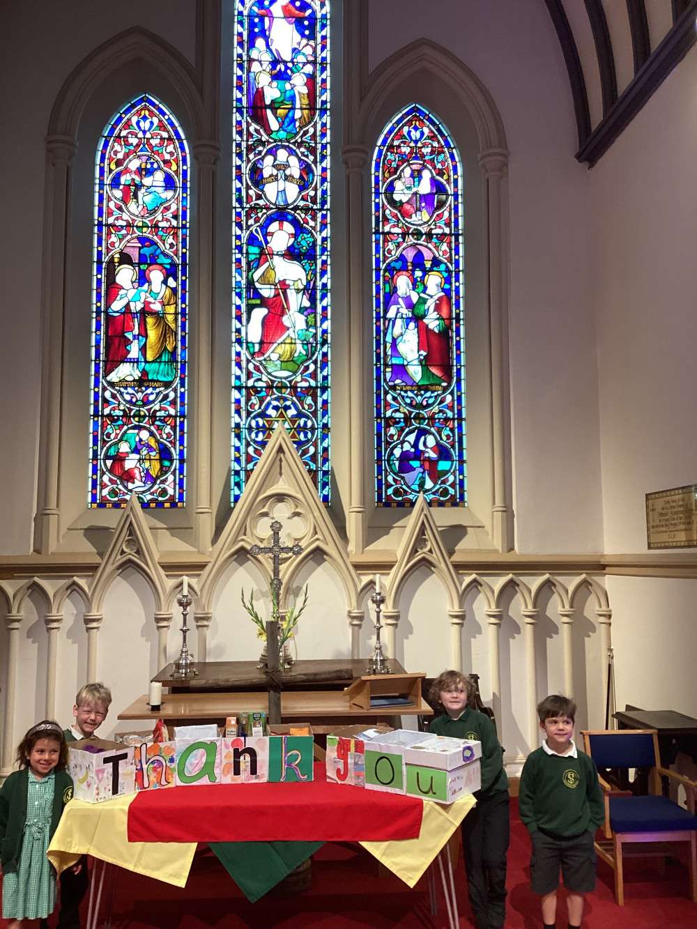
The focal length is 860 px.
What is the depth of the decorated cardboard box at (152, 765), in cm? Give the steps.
Edges: (154, 742), (154, 789)
True span ≈ 18.7 cm
Apparent span = 789 - 742 = 47 px
Distance = focal length × true span / apparent span = 860 × 18.7 / 47 = 342.2 cm
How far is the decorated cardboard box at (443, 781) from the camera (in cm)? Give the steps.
Edges: (405, 786), (481, 781)
True span ≈ 28.9 cm
Apparent span = √((481 - 405)² + (786 - 781)²) = 76 px
Distance = focal length × true span / apparent span = 860 × 28.9 / 76 = 327.0 cm
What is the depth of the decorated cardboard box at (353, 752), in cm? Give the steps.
Edges: (328, 734), (385, 734)
True span ≈ 22.9 cm
Apparent span = 385 - 328 = 57 px
Distance = focal length × true span / apparent span = 860 × 22.9 / 57 = 345.5 cm
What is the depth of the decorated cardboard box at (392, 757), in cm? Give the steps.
Edges: (371, 738), (429, 738)
True span ≈ 22.6 cm
Apparent span = 429 - 371 = 58 px
Distance = focal length × true span / apparent span = 860 × 22.6 / 58 = 335.1 cm
